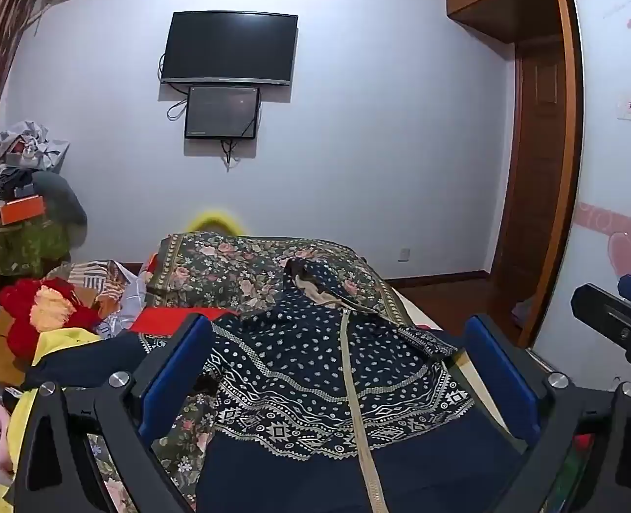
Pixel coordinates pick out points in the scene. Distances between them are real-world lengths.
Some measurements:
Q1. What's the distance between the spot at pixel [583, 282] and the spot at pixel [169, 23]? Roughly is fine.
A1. 248 cm.

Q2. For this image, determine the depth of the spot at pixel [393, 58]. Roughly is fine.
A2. 155 cm.

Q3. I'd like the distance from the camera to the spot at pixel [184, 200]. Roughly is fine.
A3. 160 cm.

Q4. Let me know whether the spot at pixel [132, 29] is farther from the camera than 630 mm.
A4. Yes.

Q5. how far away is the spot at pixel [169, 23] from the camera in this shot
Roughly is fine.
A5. 118 cm.

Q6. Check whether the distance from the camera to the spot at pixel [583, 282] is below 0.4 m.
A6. No.

